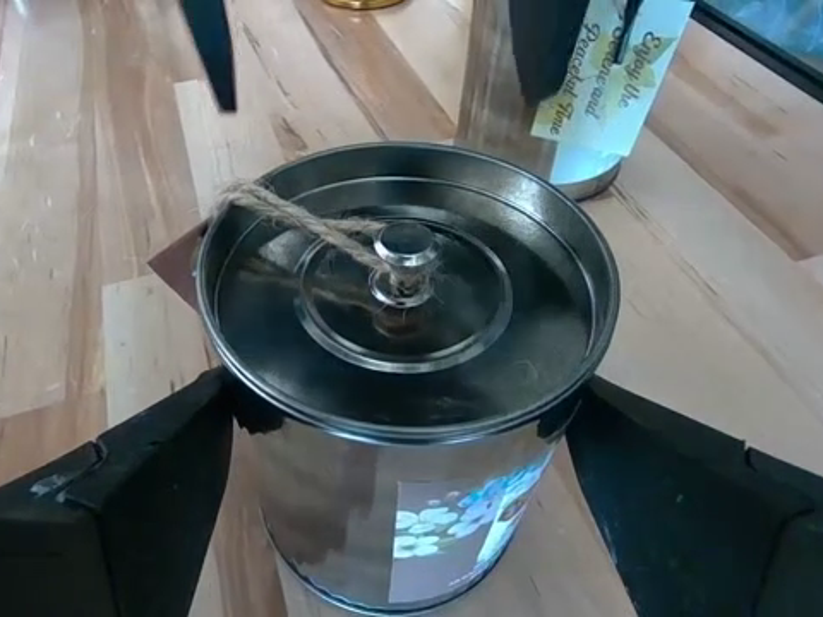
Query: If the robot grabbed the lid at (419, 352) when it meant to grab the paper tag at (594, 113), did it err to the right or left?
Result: Left.
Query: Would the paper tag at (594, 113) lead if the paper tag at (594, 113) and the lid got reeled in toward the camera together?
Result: No.
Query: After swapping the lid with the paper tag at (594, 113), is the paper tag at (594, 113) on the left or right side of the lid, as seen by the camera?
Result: Left.
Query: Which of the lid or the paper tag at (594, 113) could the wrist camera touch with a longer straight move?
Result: The paper tag.
